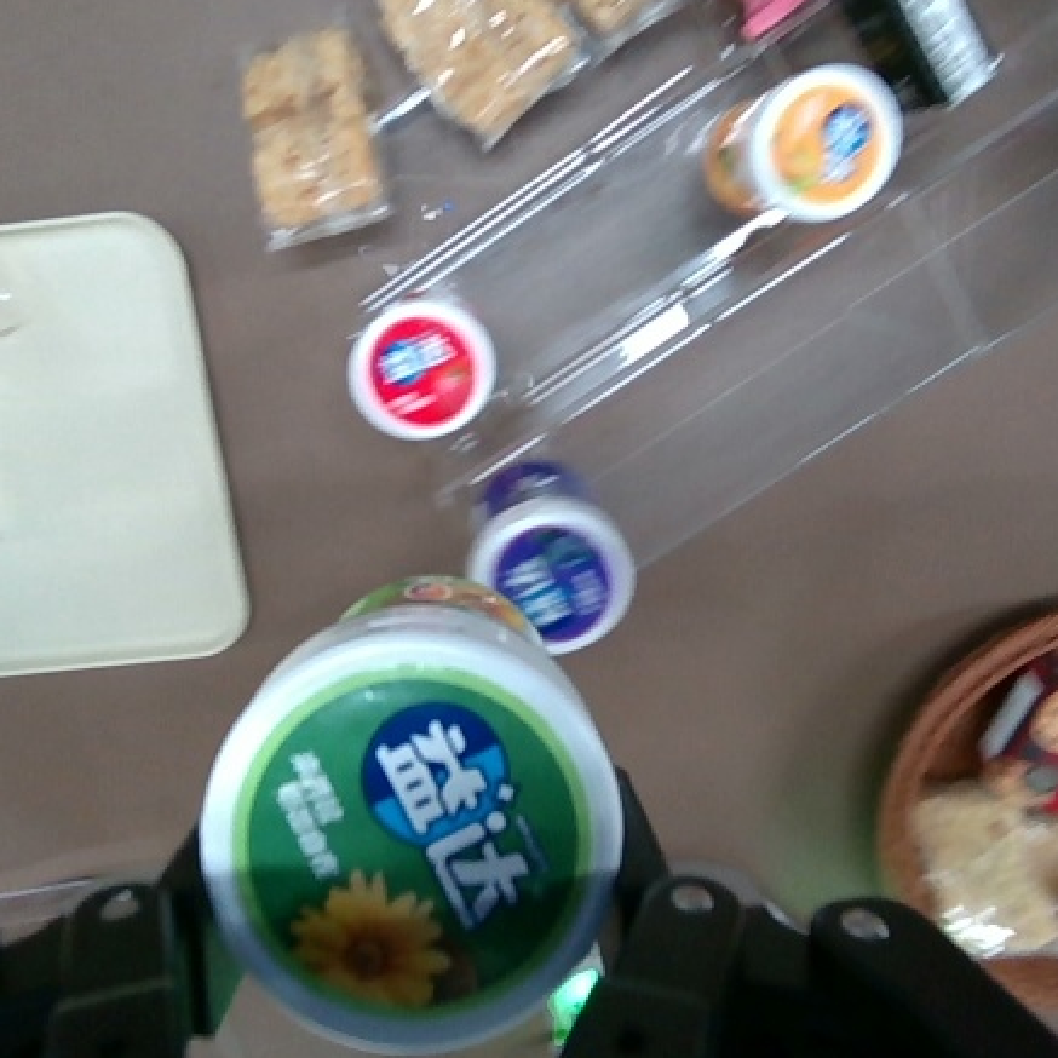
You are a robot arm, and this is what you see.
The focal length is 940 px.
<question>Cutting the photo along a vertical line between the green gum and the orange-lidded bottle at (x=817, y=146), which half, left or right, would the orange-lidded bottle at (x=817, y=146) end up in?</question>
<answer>right</answer>
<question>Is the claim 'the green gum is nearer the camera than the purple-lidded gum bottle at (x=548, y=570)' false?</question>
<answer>no</answer>
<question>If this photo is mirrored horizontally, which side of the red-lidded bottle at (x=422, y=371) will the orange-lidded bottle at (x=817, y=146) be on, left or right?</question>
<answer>left</answer>
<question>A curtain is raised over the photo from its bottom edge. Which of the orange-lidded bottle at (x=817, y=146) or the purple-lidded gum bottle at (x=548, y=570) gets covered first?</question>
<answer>the purple-lidded gum bottle</answer>
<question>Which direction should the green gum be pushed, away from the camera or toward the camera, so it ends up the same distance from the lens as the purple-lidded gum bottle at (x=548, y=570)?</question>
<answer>away from the camera</answer>
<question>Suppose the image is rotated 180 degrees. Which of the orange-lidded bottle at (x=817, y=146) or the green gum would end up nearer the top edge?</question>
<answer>the green gum</answer>
